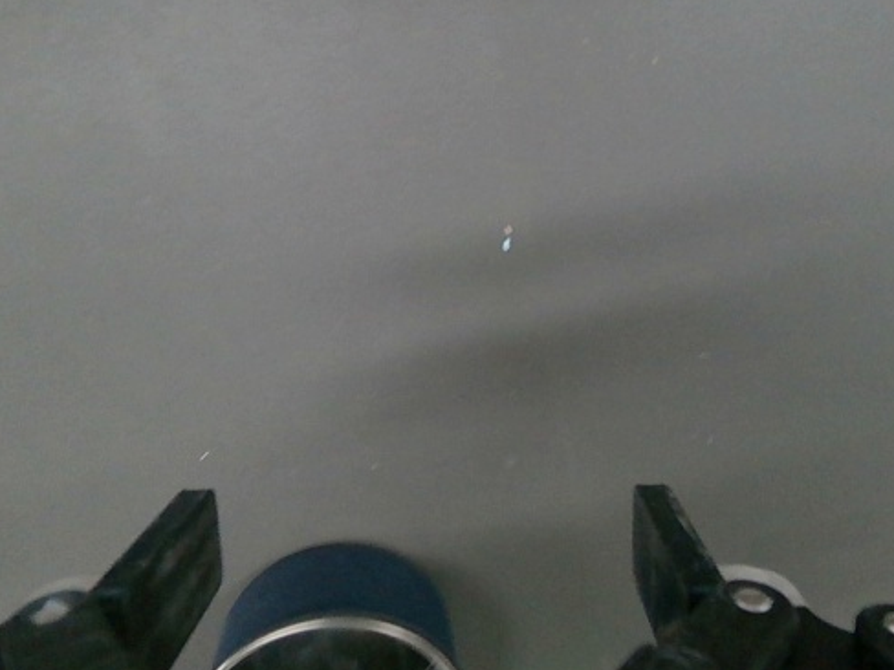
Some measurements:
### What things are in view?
Two gripper fingers, a blue round container, a grey surface and small specks.

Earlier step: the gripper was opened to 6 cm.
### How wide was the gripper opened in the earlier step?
6 cm

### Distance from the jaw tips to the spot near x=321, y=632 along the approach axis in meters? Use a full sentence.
In the gripper's forward direction, the gap from the tips to the spot near x=321, y=632 measures 0.235 m.

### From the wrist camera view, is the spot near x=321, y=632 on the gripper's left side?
Yes.

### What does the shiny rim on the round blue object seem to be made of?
The rim seems to be made of metal.

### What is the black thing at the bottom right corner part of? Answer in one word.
Gripper

